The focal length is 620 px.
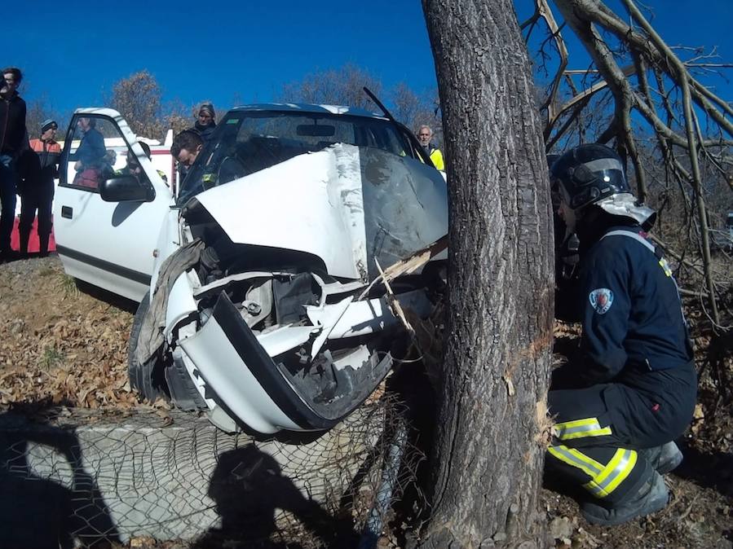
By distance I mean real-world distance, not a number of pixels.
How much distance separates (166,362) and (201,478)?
2.88ft

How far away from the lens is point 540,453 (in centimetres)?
287

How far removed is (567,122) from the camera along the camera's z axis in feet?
16.1

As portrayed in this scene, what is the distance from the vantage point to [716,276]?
4.30 metres

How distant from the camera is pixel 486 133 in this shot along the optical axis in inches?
105

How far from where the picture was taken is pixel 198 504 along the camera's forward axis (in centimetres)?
350

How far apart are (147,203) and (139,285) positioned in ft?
2.23

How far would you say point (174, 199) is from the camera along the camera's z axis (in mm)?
4733

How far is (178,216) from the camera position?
403cm

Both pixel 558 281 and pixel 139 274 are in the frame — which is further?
pixel 139 274

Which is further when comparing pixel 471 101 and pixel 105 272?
pixel 105 272

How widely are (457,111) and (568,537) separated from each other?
86.4 inches

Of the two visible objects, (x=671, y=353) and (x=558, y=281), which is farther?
(x=558, y=281)

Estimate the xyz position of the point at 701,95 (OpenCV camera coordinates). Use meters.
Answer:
(1.94, -1.04, 3.58)

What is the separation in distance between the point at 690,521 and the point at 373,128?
3807 mm

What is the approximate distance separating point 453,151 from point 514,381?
1053 millimetres

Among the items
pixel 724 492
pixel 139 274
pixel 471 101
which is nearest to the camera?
pixel 471 101

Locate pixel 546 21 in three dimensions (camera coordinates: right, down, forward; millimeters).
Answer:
(1308, -1837, 4481)

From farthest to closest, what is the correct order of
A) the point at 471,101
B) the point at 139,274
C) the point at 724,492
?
the point at 139,274
the point at 724,492
the point at 471,101

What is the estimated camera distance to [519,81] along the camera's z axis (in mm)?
2696

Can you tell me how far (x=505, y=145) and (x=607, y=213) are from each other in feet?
3.06

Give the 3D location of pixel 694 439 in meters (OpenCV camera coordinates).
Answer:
(2.11, 1.06, 3.97)

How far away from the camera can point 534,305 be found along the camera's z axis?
271 centimetres
